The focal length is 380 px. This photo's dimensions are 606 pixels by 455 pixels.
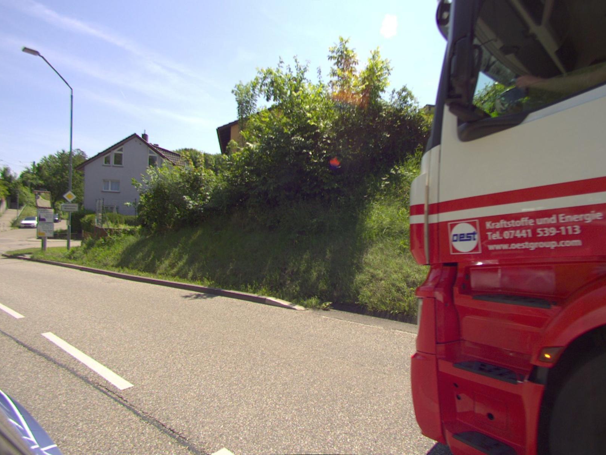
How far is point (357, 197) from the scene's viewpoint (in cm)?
1030

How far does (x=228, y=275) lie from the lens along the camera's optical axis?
10.4m

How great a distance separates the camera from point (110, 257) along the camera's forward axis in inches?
602

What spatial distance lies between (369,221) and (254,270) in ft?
10.5

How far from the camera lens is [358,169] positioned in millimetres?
11613

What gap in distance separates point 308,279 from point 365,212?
236 cm

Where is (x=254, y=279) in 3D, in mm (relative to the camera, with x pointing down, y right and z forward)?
(1256, -1196, 9445)

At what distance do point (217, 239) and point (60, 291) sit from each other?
4.47m

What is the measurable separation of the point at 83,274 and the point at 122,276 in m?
1.82

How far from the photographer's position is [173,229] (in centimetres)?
1495

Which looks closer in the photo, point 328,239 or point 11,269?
point 328,239

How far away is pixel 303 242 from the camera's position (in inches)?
386

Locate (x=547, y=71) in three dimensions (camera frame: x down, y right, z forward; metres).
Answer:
(-0.78, 1.26, 1.89)

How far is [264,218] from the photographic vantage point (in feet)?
38.8

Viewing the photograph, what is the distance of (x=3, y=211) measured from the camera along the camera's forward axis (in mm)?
66378

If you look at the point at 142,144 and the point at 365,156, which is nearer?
the point at 365,156

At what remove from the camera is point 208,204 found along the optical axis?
13.3 metres

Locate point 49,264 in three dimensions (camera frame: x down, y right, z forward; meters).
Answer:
(1.46, -10.45, 16.06)

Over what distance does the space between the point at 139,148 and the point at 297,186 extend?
120 feet

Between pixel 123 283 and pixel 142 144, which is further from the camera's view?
pixel 142 144

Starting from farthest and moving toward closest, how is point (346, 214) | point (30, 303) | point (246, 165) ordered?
point (246, 165)
point (346, 214)
point (30, 303)

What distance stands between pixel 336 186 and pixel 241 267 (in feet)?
11.9

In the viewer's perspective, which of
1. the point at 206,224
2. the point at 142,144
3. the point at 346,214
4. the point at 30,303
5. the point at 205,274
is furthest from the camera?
the point at 142,144
